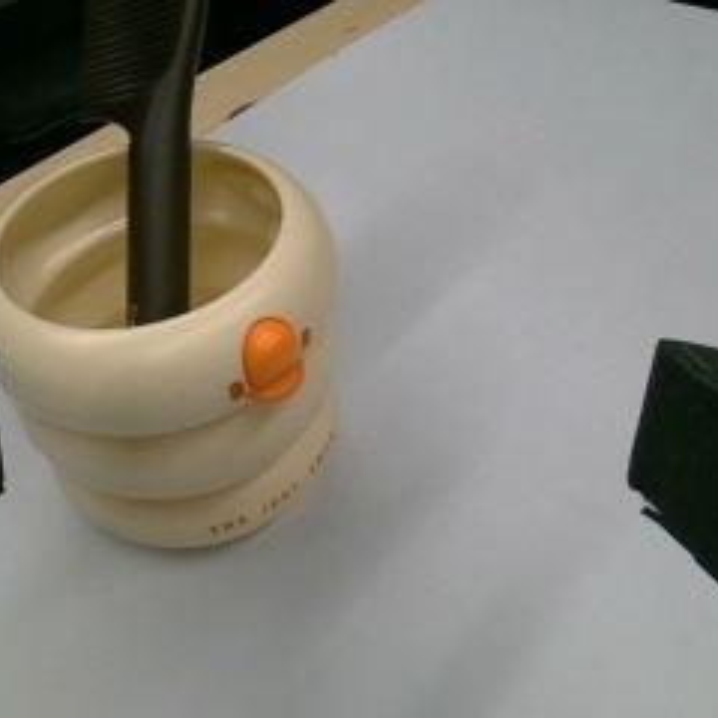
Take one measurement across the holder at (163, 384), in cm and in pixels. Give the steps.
True size: about 9.7 cm
Edges: (24, 427), (332, 249)
Apparent size = sqrt((332 - 24)^2 + (427 - 249)^2) = 356 px
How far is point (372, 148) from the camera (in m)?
0.357
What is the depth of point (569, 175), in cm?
32.8
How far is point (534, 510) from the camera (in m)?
0.214
